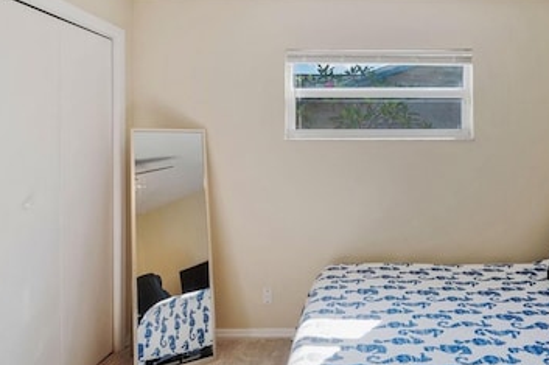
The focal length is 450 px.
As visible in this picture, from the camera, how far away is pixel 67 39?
256 centimetres

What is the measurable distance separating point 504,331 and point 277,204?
1632 millimetres

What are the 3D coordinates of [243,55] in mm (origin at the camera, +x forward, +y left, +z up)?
(3023, 193, 849)

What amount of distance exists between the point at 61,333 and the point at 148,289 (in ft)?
1.46

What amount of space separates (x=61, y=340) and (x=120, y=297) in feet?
1.62

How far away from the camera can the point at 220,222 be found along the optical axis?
124 inches

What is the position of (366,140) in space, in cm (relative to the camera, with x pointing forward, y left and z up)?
(294, -61, 28)

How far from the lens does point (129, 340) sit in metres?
3.25

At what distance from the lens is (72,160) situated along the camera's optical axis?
2655 mm

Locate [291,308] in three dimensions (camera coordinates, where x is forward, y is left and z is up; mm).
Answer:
(3134, -136, -821)

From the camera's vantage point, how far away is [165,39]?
3.10 metres

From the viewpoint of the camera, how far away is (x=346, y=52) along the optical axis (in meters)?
2.90

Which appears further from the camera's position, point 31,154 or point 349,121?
point 349,121

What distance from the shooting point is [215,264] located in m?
3.20

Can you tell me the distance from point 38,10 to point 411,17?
2.07 m

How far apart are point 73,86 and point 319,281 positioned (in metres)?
1.70

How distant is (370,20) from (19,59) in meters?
1.92

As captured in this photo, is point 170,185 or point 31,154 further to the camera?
point 170,185

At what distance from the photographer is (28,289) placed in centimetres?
241

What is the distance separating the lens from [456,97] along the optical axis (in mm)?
2877

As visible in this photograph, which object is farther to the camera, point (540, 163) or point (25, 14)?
point (540, 163)
